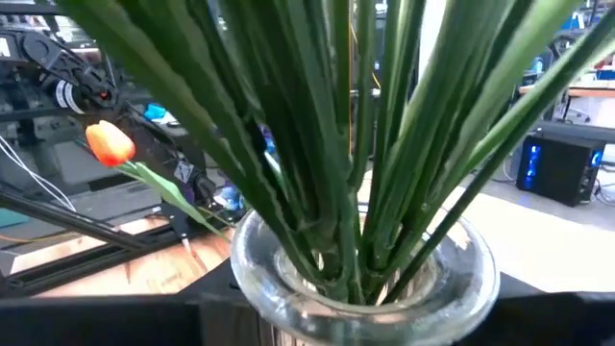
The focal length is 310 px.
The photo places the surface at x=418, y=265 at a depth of eight centimetres.
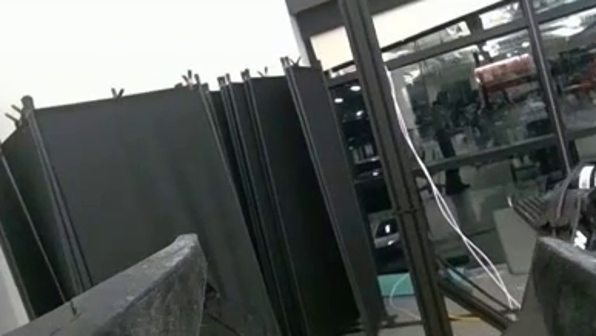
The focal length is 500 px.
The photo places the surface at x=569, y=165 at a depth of three hundred twenty-nine centimetres.
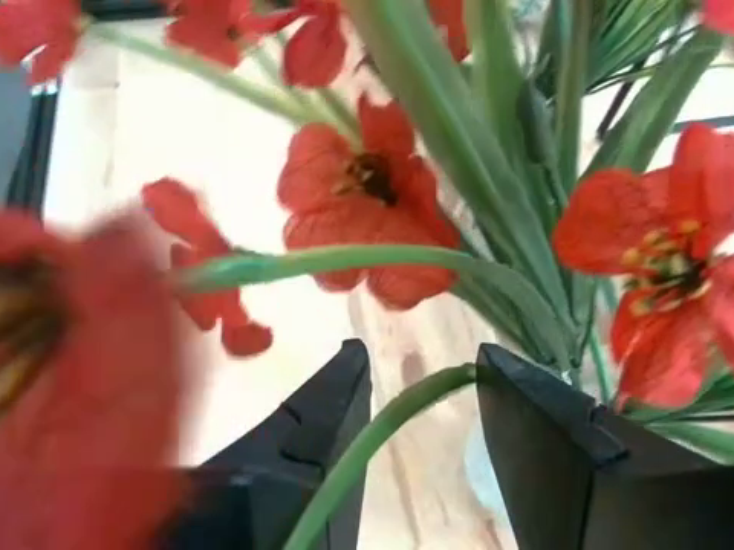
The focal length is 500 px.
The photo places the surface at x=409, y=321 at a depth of thirty-six centimetres.
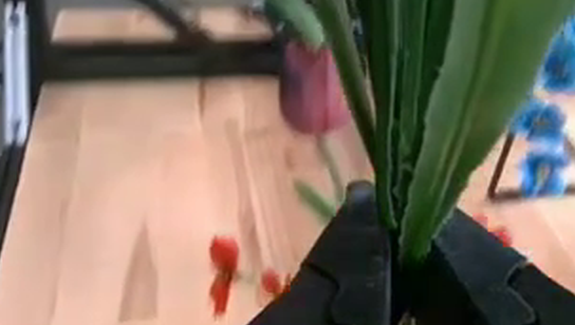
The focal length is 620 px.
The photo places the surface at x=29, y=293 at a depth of fifty-five centimetres.
